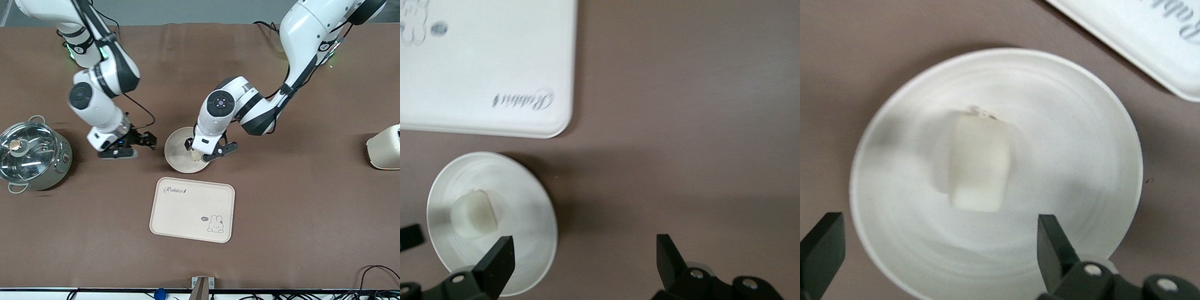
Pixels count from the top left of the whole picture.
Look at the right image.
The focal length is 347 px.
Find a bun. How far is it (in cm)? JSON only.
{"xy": [979, 171], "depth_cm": 23.0}
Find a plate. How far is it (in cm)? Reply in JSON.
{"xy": [1075, 156], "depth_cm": 25.6}
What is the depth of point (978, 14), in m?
0.226
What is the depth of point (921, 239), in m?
0.261
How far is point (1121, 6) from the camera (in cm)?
23.0
